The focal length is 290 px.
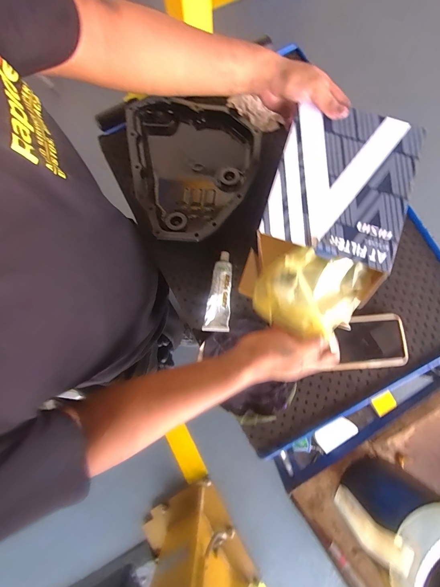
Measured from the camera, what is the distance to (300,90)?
1.361 feet

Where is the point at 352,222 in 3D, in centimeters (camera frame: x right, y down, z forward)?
(19.3, -10.4, 41.7)

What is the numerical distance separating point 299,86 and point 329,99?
0.157ft

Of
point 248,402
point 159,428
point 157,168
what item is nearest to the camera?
point 159,428

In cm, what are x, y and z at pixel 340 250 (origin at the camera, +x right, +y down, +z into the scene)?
(17.3, -6.2, 41.0)

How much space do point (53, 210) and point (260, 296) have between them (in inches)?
11.31

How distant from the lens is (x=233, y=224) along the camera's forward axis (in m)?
0.533

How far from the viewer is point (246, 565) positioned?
4.322 feet

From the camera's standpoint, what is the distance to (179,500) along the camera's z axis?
4.422ft

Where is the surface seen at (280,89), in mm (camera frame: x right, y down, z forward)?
(90, -301, 423)

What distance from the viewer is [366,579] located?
56.2 cm

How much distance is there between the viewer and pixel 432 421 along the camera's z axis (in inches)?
24.12

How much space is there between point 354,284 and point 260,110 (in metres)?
0.392

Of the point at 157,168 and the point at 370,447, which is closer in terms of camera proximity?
the point at 157,168

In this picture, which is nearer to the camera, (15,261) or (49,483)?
(15,261)

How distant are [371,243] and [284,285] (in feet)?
0.475

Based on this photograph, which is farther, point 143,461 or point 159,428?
point 143,461

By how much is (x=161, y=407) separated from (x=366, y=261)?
0.345m

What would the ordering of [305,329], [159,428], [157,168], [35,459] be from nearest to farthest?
[35,459] < [159,428] < [305,329] < [157,168]

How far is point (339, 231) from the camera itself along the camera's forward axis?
1.363 ft

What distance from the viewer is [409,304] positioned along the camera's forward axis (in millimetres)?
509

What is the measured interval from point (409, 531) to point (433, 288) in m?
0.376

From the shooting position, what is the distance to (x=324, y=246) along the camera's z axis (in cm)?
40.6
